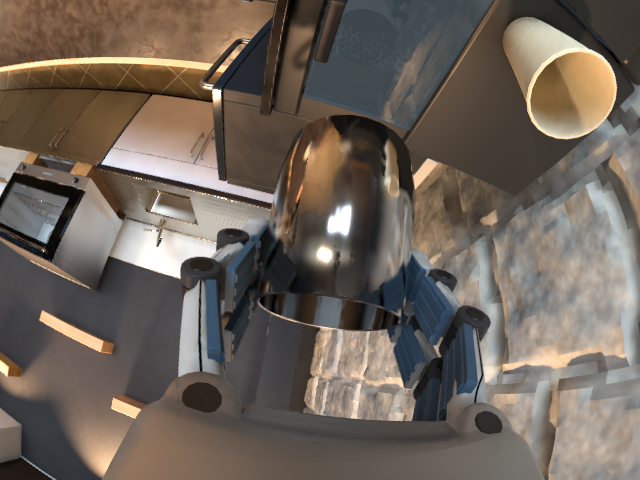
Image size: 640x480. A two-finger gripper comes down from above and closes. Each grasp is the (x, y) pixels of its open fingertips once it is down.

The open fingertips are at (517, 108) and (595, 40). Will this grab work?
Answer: Yes

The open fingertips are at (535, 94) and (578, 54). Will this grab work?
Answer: No

